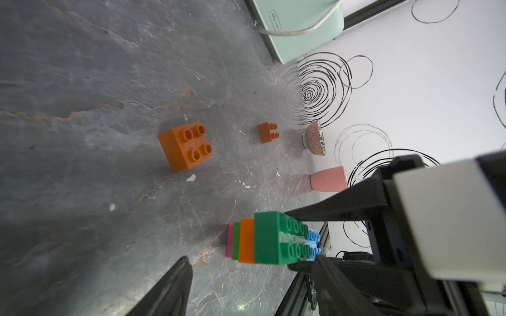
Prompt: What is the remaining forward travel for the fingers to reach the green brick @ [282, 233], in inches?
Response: 1.0 in or so.

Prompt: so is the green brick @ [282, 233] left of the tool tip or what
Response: no

